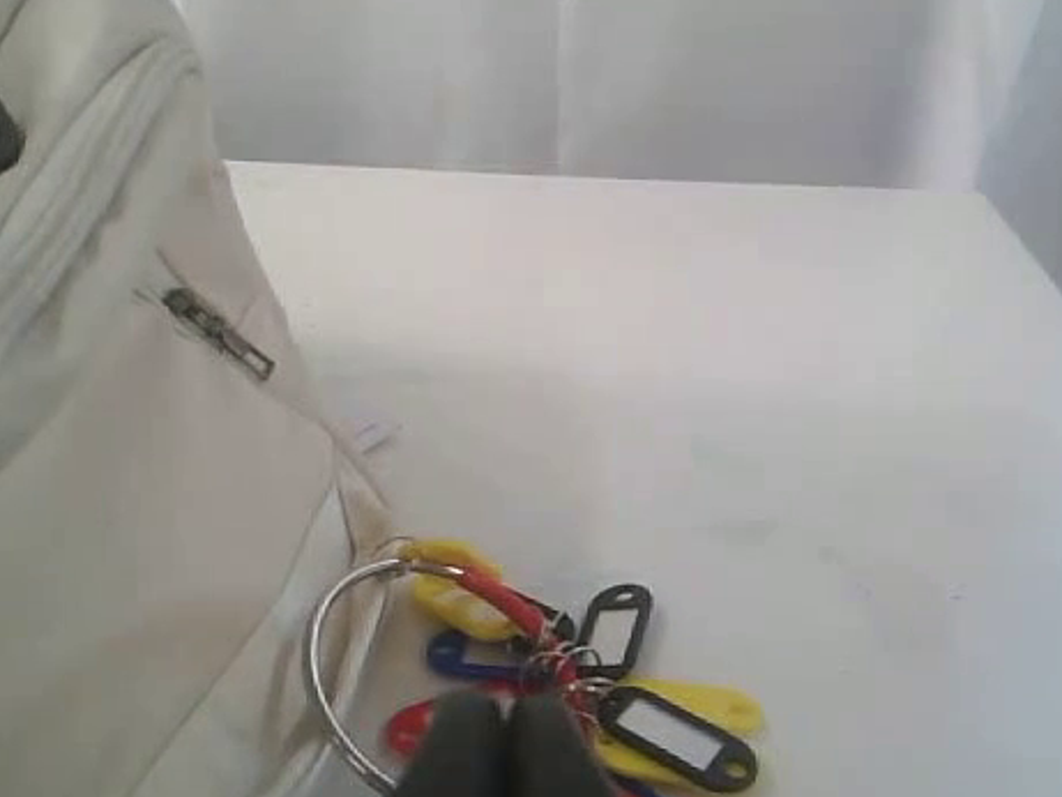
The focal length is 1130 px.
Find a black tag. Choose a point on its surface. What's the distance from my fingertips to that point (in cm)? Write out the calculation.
Where the fingertips would meet: at (498, 783), depth ≈ 12.0 cm
Black tag: at (715, 758), depth ≈ 32.4 cm
Forward = object depth - fingertip depth = 32.4 - 12.0 = 20.4 cm
Right of the fingertips ≈ 6.1 cm
Down from the fingertips ≈ 4.7 cm
Total distance = √(forward² + right² + down²) = √(20.4² + 6.1² + 4.7²) = 21.8 cm
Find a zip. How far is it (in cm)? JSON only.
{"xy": [17, 272], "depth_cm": 21.6}
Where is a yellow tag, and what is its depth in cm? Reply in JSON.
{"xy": [443, 597], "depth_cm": 36.8}
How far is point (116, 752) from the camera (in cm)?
28.1
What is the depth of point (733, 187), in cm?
71.9
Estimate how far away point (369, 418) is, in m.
0.486
